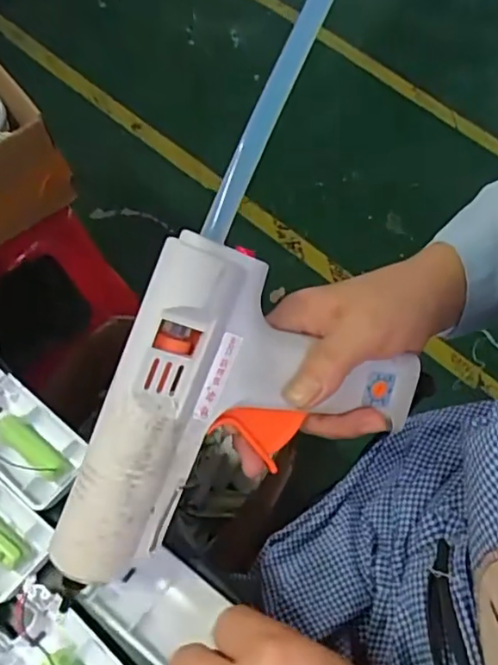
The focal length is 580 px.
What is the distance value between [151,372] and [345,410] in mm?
112

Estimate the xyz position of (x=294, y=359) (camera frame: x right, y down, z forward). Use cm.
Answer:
(2.4, 1.4, 29.6)

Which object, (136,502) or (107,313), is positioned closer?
(136,502)

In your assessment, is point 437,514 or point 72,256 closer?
point 437,514

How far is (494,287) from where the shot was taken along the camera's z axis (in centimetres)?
34.6

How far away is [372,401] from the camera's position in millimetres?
319

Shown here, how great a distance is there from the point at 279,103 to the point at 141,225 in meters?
1.15

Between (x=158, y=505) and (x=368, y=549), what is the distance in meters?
0.21

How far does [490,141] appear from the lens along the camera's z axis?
1.41m

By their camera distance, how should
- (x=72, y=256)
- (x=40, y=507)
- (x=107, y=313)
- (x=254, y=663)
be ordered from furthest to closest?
(x=107, y=313) → (x=72, y=256) → (x=40, y=507) → (x=254, y=663)

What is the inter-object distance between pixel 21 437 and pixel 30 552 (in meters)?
0.07

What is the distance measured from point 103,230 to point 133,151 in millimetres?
199

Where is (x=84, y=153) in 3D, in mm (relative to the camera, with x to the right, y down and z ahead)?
(-383, -421, 1423)

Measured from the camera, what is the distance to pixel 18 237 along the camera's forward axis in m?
0.82

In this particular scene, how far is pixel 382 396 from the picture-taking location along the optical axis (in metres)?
0.32

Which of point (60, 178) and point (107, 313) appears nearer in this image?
point (60, 178)

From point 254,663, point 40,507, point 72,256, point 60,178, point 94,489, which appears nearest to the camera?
point 254,663

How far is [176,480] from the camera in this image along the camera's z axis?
11.38 inches

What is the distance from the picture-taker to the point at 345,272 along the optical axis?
4.188 feet

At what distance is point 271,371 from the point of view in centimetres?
29.4

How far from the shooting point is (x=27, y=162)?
727 mm

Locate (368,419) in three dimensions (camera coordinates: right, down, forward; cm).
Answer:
(6.6, 4.8, 31.3)

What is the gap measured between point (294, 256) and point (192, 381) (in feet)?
3.50
